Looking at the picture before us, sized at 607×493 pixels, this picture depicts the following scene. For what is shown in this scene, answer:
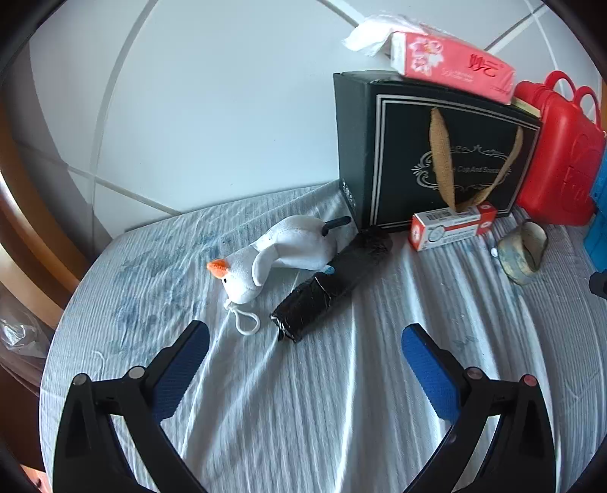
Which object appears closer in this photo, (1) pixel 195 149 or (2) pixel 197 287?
(2) pixel 197 287

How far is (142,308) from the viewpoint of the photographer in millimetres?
249

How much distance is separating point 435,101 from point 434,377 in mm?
212

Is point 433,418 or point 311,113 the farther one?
point 311,113

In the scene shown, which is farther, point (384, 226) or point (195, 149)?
point (195, 149)

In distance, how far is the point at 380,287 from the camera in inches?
9.15

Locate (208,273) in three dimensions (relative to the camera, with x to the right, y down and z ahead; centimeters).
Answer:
(-11.7, 2.1, 27.3)

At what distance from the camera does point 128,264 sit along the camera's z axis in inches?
12.12

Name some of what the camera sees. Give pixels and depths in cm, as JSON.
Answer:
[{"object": "toy duck", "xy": [273, 255], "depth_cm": 21.4}, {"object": "black roll", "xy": [333, 277], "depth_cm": 21.6}]

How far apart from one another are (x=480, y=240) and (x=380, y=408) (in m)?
0.252

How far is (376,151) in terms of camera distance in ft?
0.639

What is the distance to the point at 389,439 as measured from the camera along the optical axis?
13.8 cm

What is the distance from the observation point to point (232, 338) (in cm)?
21.6

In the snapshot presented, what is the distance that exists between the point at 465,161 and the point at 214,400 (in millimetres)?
355

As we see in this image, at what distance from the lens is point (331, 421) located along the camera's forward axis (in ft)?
0.513

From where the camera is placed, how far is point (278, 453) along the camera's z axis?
14.1 centimetres

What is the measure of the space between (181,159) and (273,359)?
0.316 m

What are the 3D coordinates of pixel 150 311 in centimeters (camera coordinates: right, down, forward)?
(-19.5, 6.9, 24.6)
